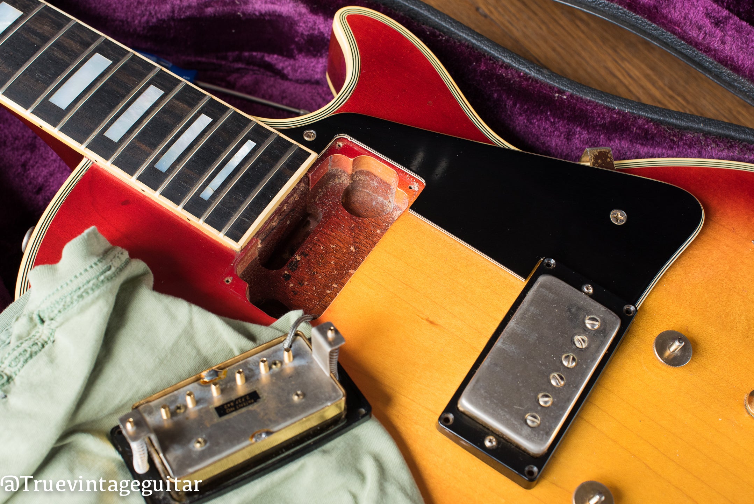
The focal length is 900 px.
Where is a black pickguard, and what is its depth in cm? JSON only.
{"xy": [534, 204], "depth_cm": 42.9}
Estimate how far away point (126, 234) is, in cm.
41.8
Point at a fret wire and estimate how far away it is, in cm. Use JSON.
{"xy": [258, 189], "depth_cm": 41.6}
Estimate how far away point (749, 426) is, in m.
0.390
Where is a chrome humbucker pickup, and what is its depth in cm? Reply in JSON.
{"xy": [537, 372], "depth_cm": 38.3}
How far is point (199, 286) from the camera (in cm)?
40.9
